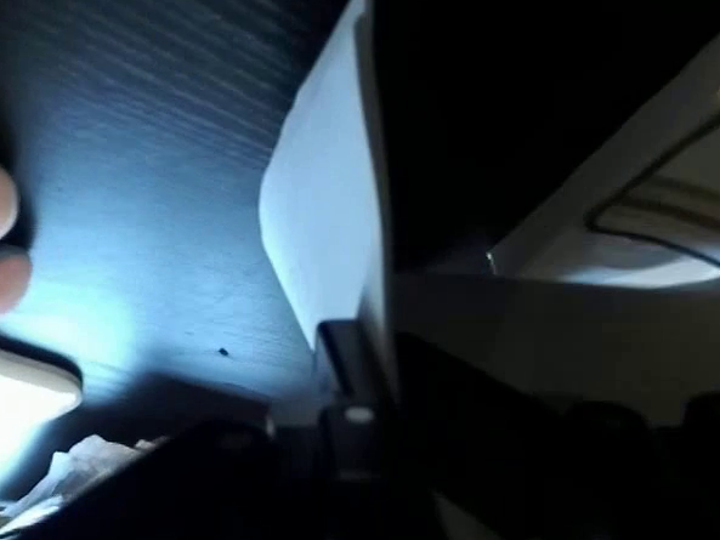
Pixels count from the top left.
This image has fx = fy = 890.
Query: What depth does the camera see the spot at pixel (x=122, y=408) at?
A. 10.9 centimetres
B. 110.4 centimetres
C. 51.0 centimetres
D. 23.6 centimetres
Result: C.
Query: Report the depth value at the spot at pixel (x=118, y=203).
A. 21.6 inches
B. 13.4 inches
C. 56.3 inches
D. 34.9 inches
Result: B.
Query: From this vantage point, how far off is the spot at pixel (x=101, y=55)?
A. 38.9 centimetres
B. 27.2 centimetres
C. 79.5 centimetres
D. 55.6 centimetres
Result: B.
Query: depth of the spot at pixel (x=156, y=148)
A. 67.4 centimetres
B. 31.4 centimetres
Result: B.
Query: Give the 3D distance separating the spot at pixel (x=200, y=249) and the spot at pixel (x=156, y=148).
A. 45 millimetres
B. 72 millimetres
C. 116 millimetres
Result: B.
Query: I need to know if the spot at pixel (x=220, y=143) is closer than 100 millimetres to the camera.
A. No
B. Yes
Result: A.
